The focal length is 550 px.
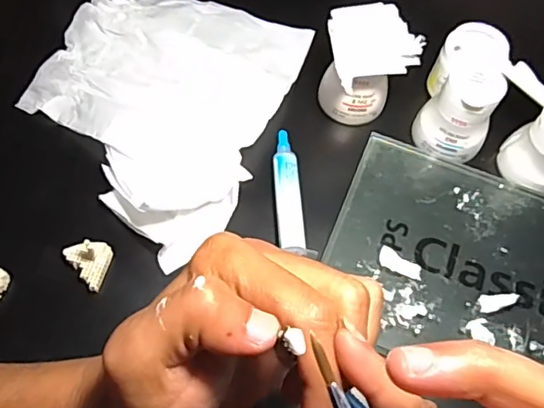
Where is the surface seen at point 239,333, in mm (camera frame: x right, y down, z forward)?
(-10, 42, 177)

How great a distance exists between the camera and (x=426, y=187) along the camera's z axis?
15.38 inches

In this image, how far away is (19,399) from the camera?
0.735 ft

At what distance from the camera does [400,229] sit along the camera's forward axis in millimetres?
373

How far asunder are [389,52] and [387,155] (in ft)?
0.245

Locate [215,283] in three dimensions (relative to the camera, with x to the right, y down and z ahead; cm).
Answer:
(-1.9, 2.6, 17.9)

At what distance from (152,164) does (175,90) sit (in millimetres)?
65

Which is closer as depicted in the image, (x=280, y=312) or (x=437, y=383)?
(x=437, y=383)

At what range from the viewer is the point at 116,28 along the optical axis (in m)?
0.424

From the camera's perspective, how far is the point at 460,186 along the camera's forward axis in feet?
1.281

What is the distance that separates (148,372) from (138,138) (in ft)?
0.771

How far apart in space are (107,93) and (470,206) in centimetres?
27.1

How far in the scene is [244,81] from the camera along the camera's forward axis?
411mm

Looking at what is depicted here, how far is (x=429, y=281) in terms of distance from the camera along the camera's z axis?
1.147ft

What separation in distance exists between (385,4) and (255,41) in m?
0.109

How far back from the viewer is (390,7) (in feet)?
1.244

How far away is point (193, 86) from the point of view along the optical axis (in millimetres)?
409

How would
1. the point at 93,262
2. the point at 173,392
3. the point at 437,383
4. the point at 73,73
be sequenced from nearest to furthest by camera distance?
the point at 437,383 < the point at 173,392 < the point at 93,262 < the point at 73,73

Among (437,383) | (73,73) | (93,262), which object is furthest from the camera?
(73,73)

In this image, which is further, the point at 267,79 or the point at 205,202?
the point at 267,79

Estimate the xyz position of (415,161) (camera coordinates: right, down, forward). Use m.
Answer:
(0.103, -0.030, 0.400)

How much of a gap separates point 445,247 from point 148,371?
24.7cm

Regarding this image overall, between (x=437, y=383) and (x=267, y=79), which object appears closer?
(x=437, y=383)
